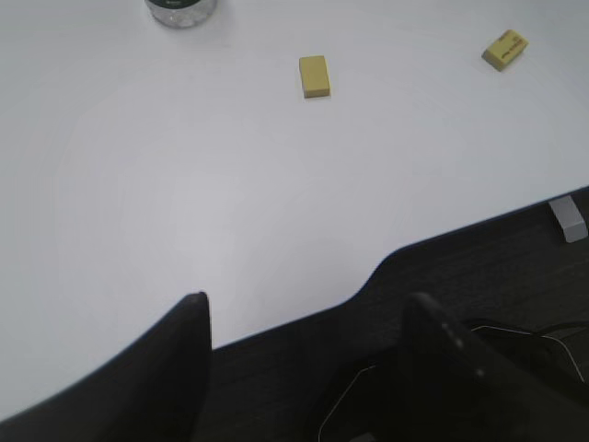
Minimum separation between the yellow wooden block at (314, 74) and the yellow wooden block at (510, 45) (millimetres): 136
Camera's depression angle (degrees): 72
